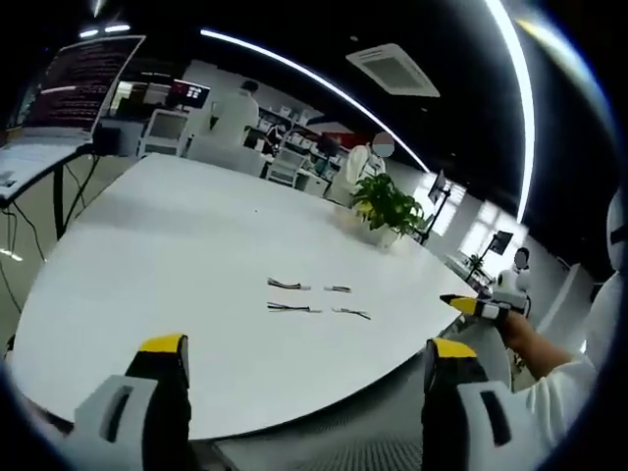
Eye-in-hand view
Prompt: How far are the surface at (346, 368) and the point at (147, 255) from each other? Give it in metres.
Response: 0.35

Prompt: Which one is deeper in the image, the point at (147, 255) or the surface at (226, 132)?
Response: surface at (226, 132)

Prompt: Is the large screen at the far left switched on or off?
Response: Switched on

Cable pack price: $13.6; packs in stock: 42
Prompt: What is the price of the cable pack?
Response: The cable pack costs $13.6.

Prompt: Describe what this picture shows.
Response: A wide-angle view of an office shows a white table with a few short thin dark pieces and a potted plant on it, gripper jaws at the bottom edge, and people around the room.

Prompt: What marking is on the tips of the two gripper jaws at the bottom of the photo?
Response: A yellow patch

